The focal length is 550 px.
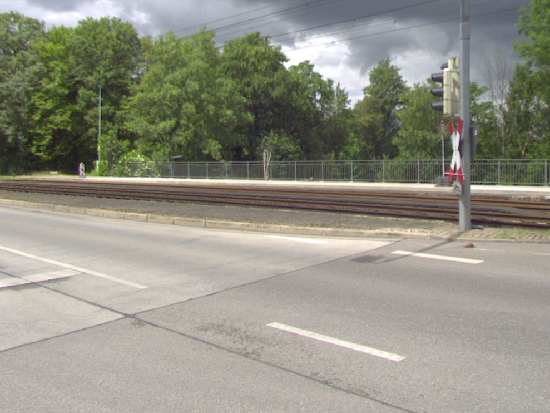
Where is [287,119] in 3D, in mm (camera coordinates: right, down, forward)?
(1353, -9015, 58561)

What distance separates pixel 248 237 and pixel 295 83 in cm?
4430

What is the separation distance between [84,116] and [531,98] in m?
49.5

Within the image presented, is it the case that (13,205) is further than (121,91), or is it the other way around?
(121,91)

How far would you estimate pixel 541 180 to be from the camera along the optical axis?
89.9 feet

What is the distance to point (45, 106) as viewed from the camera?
5710cm

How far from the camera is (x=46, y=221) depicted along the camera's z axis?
1588 centimetres

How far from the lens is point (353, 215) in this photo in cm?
1304

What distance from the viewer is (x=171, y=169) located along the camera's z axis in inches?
1667

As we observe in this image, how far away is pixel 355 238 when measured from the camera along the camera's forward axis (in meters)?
10.6

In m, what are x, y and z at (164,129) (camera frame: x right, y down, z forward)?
(-8.94, -6.05, 45.07)

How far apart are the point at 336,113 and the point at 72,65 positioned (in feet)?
98.5

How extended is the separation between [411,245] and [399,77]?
66.3m

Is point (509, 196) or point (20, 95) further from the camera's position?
point (20, 95)

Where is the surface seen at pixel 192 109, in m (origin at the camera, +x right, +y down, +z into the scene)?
(-6.76, -7.72, 45.09)

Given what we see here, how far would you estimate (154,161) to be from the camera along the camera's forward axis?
1832 inches

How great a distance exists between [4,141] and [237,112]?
2959 centimetres

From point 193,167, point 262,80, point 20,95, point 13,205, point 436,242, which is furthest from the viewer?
point 20,95

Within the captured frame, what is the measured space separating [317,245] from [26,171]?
195 ft

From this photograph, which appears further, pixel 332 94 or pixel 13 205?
pixel 332 94

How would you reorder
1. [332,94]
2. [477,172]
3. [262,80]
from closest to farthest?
[477,172] < [262,80] < [332,94]

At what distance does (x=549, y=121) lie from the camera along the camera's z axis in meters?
27.1

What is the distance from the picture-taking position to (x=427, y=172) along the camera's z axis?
92.5 ft
